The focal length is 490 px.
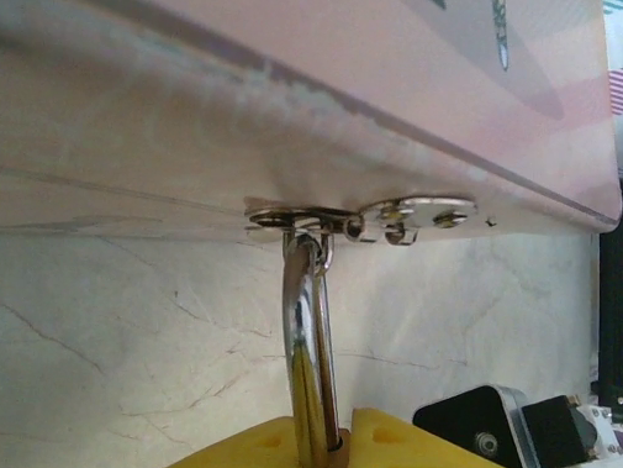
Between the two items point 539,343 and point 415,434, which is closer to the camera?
point 415,434

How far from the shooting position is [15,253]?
97 millimetres

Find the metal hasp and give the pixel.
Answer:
[360, 217]

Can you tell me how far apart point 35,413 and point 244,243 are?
0.069 meters

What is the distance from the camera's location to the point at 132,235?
11.2cm

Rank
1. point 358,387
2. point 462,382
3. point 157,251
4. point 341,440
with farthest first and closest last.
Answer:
1. point 462,382
2. point 358,387
3. point 157,251
4. point 341,440

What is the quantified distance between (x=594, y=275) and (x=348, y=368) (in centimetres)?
51.1

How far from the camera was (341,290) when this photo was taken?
181 mm

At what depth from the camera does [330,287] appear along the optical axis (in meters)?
0.176

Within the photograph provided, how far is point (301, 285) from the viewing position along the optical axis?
62mm

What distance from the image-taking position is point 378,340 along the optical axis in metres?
0.198

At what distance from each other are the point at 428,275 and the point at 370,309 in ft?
0.182

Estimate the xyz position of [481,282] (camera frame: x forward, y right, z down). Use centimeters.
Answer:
(29.4, 10.5, 3.0)

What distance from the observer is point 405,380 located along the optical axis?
0.698ft

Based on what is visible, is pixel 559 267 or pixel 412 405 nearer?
pixel 412 405

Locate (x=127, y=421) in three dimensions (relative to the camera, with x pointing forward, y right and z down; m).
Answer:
(0.112, -0.043, 0.044)

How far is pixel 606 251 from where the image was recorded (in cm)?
57.7
